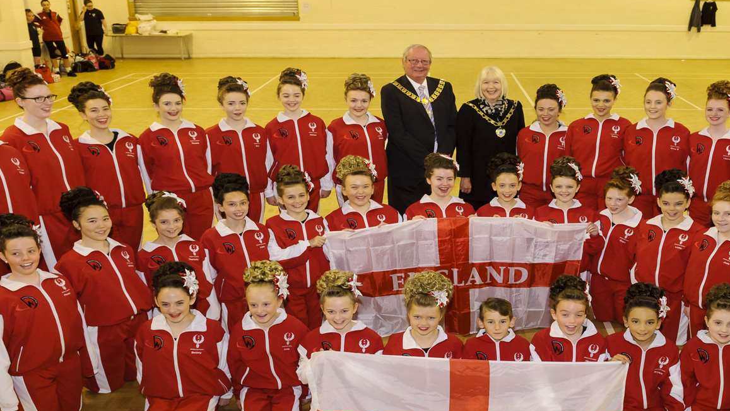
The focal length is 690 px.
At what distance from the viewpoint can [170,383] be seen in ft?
16.9

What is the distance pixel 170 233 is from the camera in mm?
5793

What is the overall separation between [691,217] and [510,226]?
2.08 m

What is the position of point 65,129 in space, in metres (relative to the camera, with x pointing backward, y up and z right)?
(-6.57, 0.68, -2.65)

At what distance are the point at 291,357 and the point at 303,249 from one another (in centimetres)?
109

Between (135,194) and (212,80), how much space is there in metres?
14.7

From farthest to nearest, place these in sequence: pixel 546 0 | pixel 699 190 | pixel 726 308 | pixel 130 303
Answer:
pixel 546 0 → pixel 699 190 → pixel 130 303 → pixel 726 308

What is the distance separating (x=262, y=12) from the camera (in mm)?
25848

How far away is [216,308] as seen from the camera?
18.3 feet

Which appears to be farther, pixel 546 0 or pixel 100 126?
pixel 546 0

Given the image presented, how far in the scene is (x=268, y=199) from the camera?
7.47m

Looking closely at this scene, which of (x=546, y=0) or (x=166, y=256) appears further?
(x=546, y=0)

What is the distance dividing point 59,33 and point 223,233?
19.0 metres

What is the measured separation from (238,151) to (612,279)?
3.90 metres

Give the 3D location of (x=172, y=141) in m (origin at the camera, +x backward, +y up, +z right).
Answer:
(-6.84, 0.60, -1.80)

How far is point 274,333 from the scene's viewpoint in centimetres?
507

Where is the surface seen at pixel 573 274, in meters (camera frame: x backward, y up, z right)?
(-6.02, -0.63, 1.89)

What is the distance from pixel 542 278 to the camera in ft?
20.3

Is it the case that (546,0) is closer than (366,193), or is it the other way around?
(366,193)

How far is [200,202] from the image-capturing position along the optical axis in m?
7.03

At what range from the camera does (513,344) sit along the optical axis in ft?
15.9

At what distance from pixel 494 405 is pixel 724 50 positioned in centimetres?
2423

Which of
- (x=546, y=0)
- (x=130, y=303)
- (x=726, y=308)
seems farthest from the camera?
(x=546, y=0)
